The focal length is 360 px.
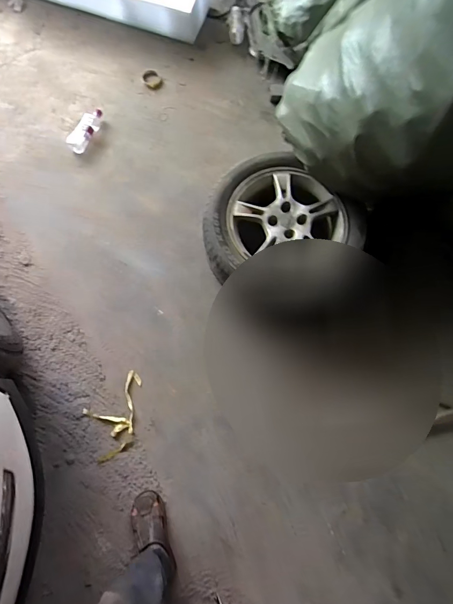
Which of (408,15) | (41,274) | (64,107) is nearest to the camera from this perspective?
(408,15)

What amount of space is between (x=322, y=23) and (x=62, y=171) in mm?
1117

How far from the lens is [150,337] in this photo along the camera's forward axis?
1362mm

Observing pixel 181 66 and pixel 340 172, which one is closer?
pixel 340 172

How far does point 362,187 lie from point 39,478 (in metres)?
1.230

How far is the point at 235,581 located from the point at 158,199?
1351mm

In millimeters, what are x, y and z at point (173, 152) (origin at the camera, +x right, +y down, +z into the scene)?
(-229, -649, 1567)

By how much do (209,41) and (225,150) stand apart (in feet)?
2.023

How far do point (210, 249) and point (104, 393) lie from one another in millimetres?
614

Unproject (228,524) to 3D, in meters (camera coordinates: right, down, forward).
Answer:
(0.006, 0.690, 1.123)

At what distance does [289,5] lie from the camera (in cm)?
131.3

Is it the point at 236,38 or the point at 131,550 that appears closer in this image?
the point at 131,550

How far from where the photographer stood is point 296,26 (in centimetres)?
130.3

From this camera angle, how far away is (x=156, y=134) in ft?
5.228

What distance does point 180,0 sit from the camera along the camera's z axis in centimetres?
154.7

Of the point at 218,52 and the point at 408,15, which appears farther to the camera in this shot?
the point at 218,52

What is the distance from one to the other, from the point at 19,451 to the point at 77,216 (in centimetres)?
93.0

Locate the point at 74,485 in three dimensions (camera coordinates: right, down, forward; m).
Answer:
(-0.489, 0.589, 1.163)

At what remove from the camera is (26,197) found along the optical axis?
4.772 feet

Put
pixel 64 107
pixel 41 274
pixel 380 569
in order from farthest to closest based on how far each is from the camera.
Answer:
pixel 64 107, pixel 41 274, pixel 380 569

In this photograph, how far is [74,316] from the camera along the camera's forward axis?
1.313m

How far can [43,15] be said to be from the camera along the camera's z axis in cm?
172.0

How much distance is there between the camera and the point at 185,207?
146.2 centimetres
